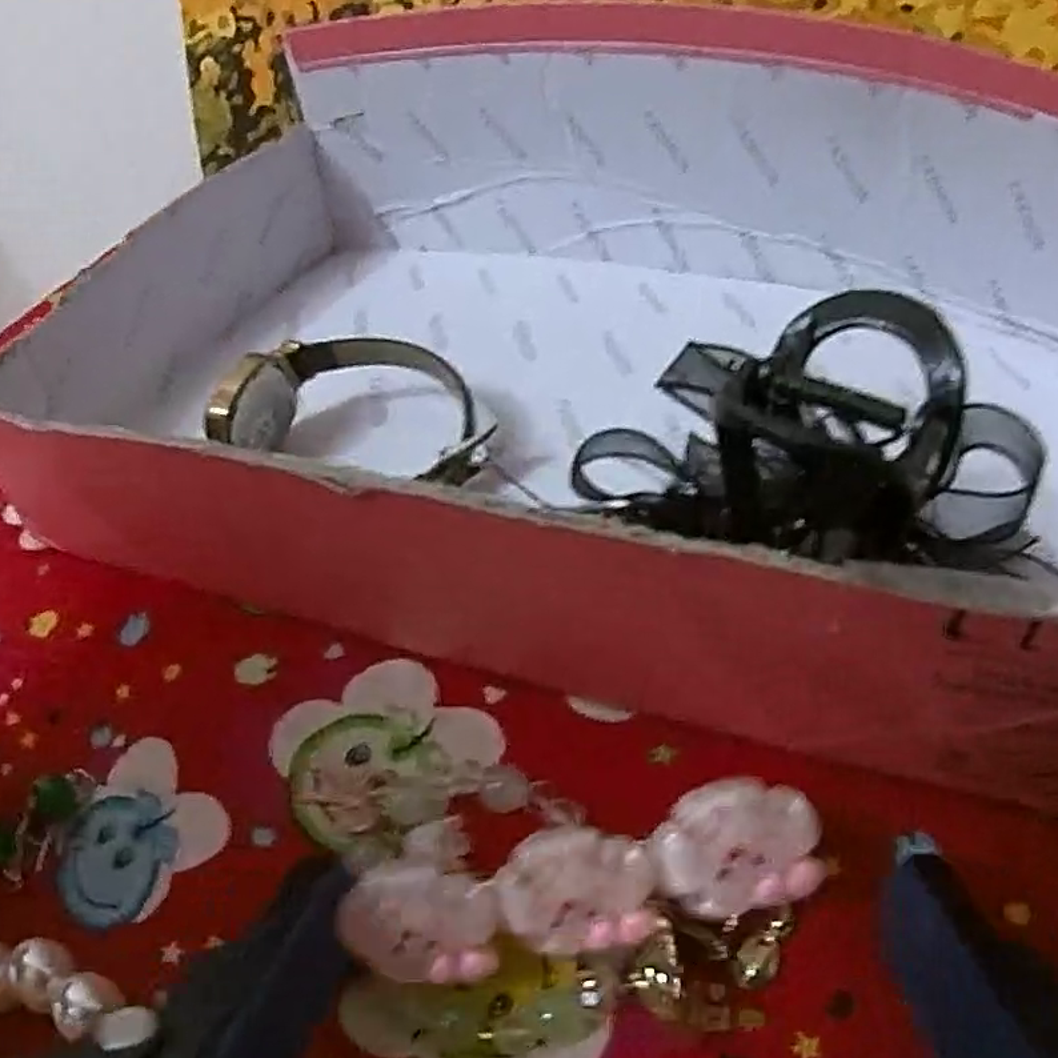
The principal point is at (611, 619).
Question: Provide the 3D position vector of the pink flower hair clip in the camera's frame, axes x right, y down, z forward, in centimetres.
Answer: [-0.5, 3.3, 10.5]

